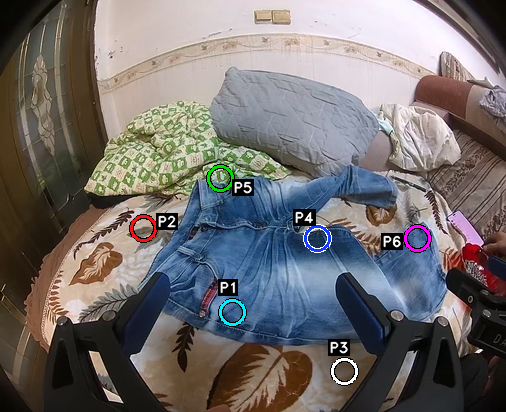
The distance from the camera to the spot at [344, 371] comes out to 6.8 inches.
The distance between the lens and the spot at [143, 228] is 16.8 inches.
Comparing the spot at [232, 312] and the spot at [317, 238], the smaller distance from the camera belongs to the spot at [232, 312].
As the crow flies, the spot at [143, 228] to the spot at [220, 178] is 10.3 inches.
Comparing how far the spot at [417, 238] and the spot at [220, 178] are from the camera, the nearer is the spot at [417, 238].
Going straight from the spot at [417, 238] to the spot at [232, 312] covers 14.0 inches.
